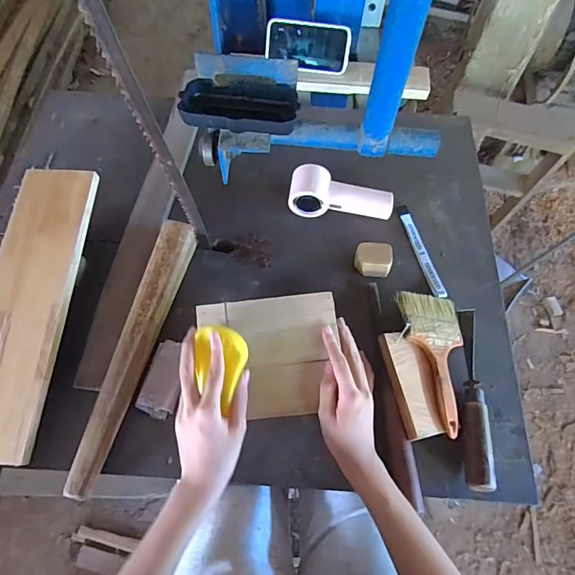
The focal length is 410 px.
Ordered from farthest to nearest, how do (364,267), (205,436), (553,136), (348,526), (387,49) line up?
1. (553,136)
2. (364,267)
3. (348,526)
4. (205,436)
5. (387,49)

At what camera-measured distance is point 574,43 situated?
119.9 centimetres

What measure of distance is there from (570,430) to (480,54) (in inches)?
46.25

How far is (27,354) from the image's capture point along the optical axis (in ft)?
1.597

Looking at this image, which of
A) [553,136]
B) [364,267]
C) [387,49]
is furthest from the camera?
[553,136]

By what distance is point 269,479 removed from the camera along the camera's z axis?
514mm

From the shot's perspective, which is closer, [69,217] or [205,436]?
[205,436]

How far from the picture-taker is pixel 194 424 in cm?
42.4

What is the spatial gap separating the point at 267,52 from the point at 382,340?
1.967 feet

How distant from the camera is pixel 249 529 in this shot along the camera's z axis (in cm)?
48.1

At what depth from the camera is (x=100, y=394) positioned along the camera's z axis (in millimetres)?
495

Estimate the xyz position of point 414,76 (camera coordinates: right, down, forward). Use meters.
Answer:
(0.250, -0.415, 0.797)

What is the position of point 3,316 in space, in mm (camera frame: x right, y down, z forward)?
(-353, 36, 504)

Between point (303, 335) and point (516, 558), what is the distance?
110.9 centimetres

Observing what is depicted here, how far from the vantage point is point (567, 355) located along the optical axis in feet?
4.591

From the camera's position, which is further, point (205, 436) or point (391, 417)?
point (391, 417)

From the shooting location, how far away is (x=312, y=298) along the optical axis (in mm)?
508

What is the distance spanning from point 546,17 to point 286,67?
40.44 inches

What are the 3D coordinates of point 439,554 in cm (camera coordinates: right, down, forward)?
(14.9, 26.2, 39.8)

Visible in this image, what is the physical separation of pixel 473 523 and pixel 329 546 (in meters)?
0.893

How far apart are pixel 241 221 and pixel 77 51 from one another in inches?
65.38

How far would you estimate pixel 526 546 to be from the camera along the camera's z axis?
1130mm
